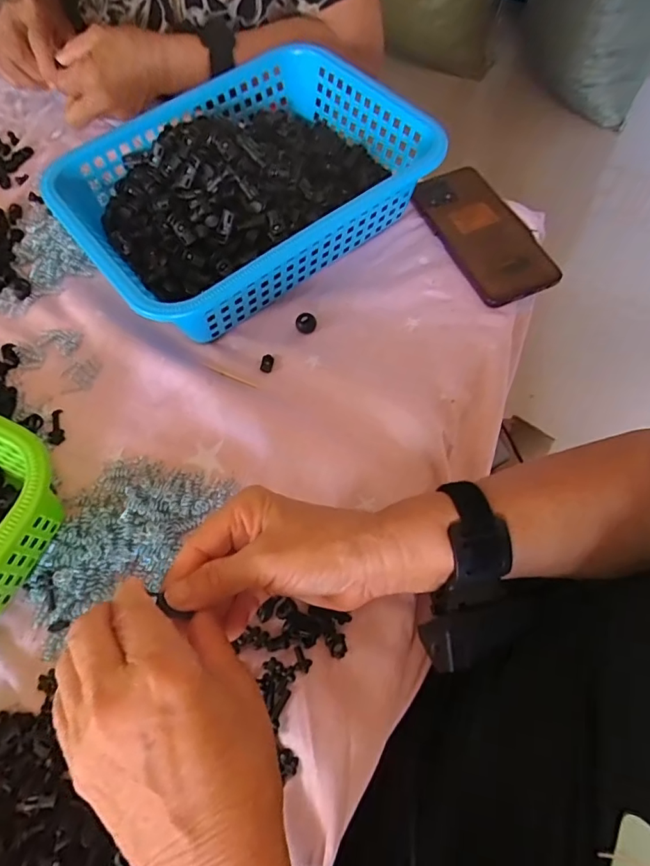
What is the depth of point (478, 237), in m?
0.461
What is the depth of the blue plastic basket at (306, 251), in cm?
44.4
